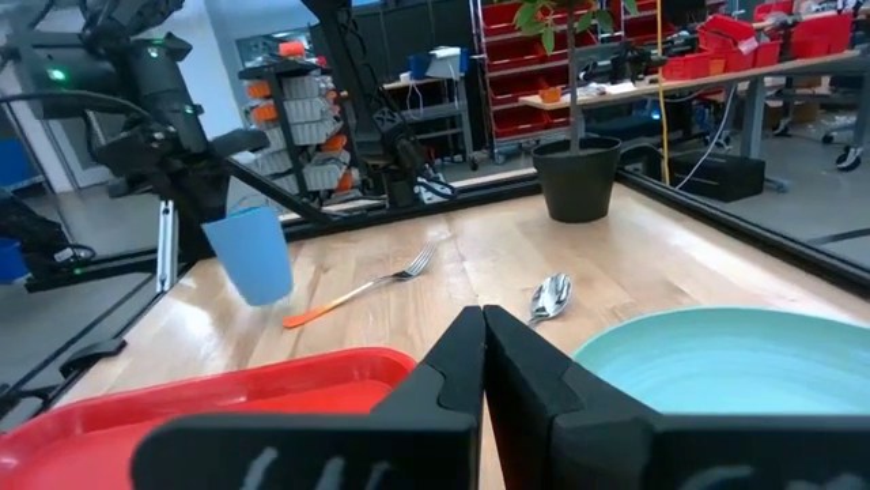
Splitting the picture with one vertical line so the spoon located at (551, 297) and the fork located at (409, 272) land on different sides, which side gets the spoon located at (551, 297): left or right? -> Right
Which way should the red plastic tray located at (68, 451) slide to reach the nearer side edge of the photo, right or left? -> Left
